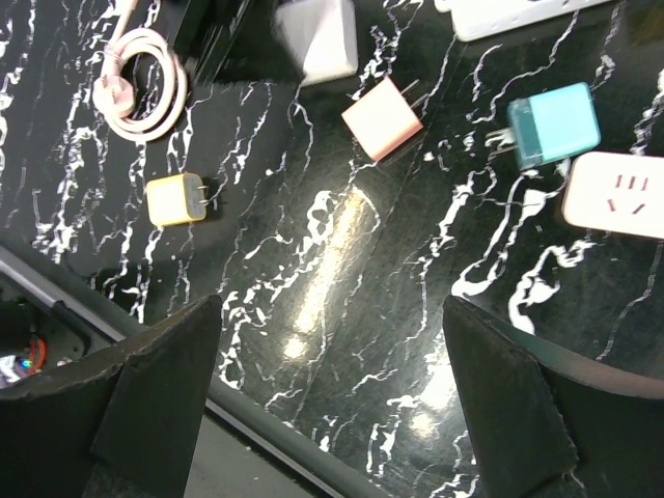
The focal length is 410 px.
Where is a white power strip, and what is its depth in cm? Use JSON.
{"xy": [614, 194], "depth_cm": 23.5}
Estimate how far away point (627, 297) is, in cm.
26.0
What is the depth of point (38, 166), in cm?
46.4
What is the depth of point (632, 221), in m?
0.234
